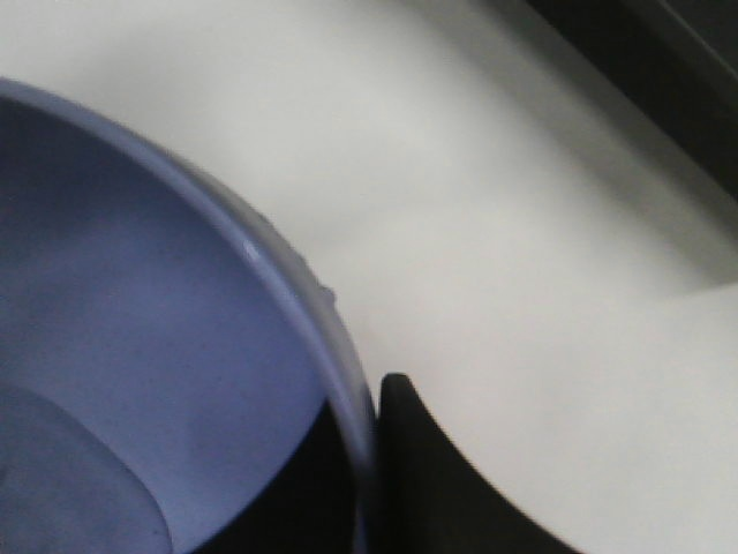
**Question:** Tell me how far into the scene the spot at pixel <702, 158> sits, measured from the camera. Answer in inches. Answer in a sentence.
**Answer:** In camera coordinates, the spot at pixel <702, 158> has a depth of 7.3 inches.

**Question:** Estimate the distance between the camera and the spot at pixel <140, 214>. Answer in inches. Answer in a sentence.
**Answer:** From the lens, the spot at pixel <140, 214> is about 5.5 inches away.

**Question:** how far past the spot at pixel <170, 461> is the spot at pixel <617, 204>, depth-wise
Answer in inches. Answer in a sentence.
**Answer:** The additional distance from the camera to the spot at pixel <617, 204>, beyond the spot at pixel <170, 461>, is 4.7 inches.

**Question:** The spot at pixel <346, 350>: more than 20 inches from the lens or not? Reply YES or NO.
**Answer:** NO

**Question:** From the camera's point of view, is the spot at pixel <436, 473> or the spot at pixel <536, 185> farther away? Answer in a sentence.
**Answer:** Comparing the spot at pixel <436, 473> and the spot at pixel <536, 185>, the more distant object is the spot at pixel <536, 185>.

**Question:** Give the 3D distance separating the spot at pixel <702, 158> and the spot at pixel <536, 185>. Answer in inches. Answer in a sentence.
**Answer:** The vector from the spot at pixel <702, 158> to the spot at pixel <536, 185> has a length of 3.7 inches.

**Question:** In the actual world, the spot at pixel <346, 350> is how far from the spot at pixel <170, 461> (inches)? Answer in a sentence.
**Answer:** distance from the spot at pixel <346, 350> to the spot at pixel <170, 461> is roughly 2.9 inches

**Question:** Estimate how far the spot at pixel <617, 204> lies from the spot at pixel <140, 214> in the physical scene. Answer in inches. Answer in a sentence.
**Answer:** Between the spot at pixel <140, 214> and the spot at pixel <617, 204>, the distance is 8.6 inches.

